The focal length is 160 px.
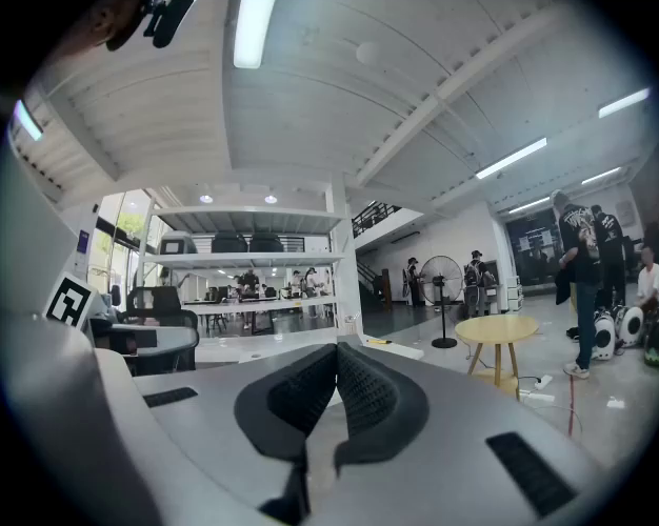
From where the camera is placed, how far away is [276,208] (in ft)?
4.823

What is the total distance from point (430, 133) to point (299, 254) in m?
2.359

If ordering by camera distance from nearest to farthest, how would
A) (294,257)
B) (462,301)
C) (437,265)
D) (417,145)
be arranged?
(294,257) < (417,145) < (437,265) < (462,301)

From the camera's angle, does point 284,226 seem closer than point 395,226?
Yes

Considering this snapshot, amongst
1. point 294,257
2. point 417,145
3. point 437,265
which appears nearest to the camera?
point 294,257

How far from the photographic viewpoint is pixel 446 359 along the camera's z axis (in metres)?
1.682

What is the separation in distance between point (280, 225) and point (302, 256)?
2.120ft

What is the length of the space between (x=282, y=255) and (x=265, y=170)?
1523mm

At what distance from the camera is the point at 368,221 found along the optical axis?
20.532 ft

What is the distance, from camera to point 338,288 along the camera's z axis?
2.108m

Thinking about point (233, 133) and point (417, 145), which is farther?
point (417, 145)

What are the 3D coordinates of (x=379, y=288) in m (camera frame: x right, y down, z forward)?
(1.784, 0.923, 5.490)

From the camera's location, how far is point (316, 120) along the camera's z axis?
1524 mm

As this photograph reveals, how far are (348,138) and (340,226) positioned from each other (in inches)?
48.41

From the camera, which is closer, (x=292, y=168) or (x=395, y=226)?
(x=292, y=168)

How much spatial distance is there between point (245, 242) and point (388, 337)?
250.3cm

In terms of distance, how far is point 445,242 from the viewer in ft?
13.345

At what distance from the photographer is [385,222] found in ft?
16.300

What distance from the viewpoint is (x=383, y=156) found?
1.908 meters

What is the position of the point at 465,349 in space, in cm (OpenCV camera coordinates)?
(203.9, 130.4, 174.5)

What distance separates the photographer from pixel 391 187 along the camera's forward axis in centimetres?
291.2

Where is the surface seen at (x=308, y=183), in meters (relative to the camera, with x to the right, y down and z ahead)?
(-0.322, -1.227, 2.319)

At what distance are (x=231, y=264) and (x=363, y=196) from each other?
241.6 cm
